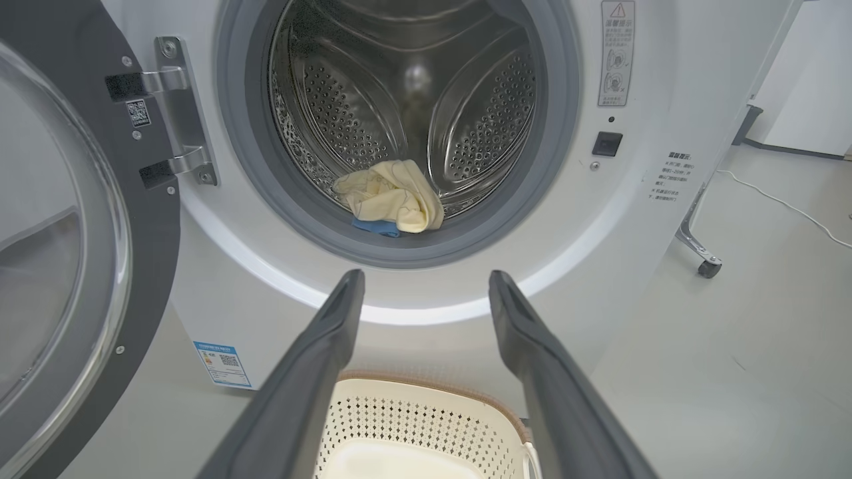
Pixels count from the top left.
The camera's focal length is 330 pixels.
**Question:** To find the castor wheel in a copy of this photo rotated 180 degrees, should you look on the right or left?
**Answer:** left

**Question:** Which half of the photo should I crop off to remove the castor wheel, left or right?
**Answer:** right

